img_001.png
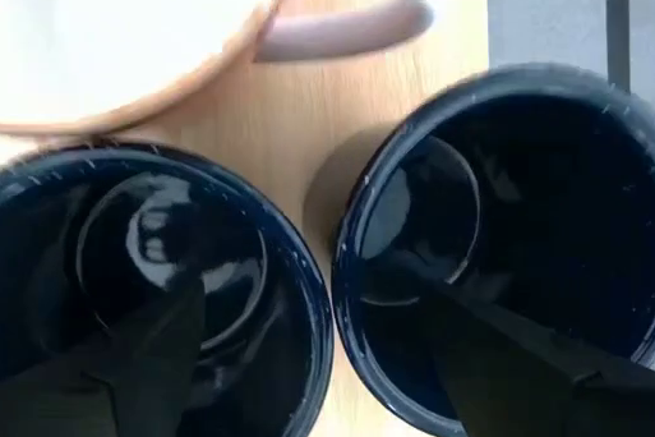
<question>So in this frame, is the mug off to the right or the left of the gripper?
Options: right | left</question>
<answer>left</answer>
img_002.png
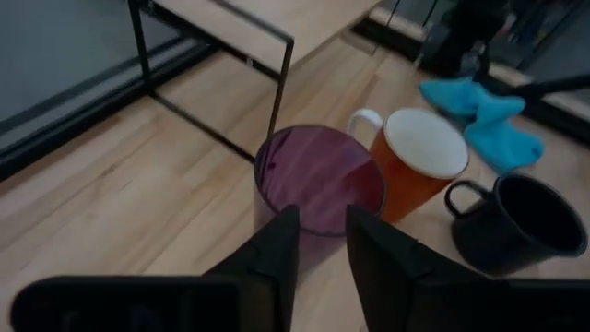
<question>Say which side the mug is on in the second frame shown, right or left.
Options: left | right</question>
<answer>right</answer>
